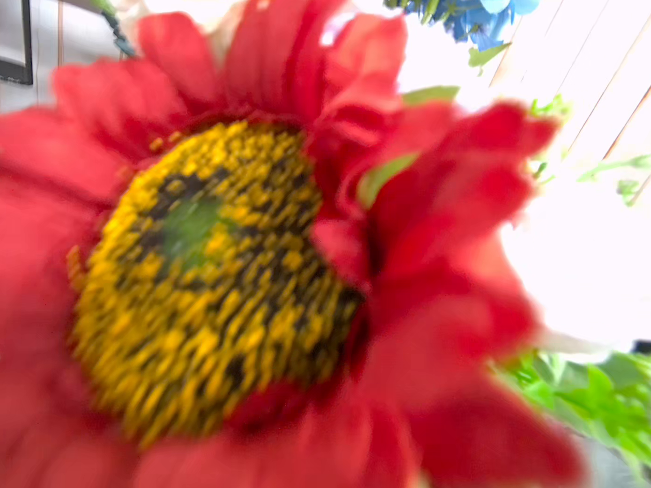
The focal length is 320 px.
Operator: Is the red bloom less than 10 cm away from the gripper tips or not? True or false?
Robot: true
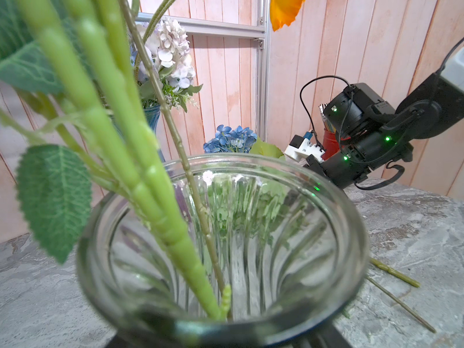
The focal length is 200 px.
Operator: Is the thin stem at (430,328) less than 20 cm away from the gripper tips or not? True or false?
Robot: false
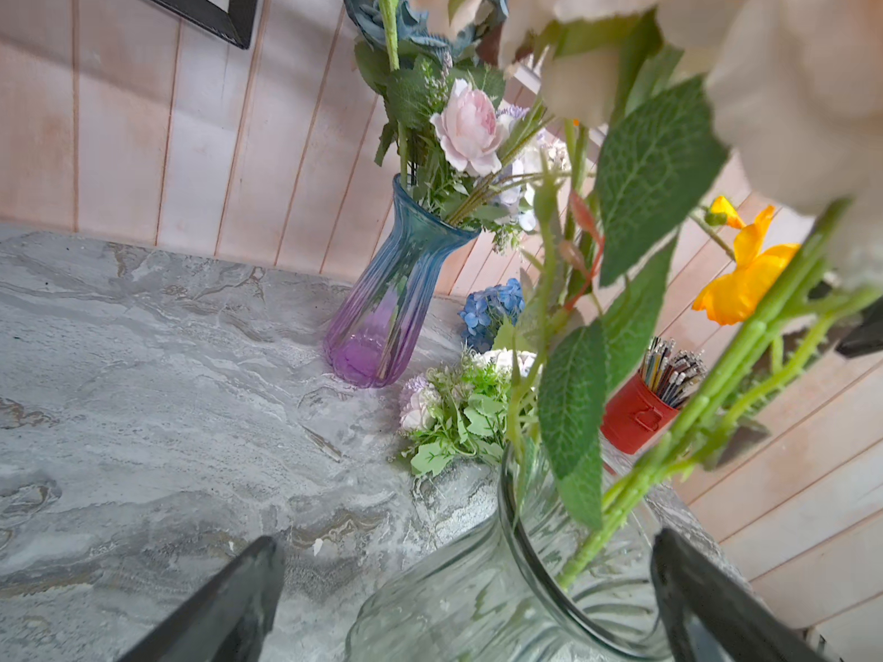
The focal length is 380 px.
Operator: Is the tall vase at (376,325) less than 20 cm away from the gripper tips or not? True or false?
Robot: false
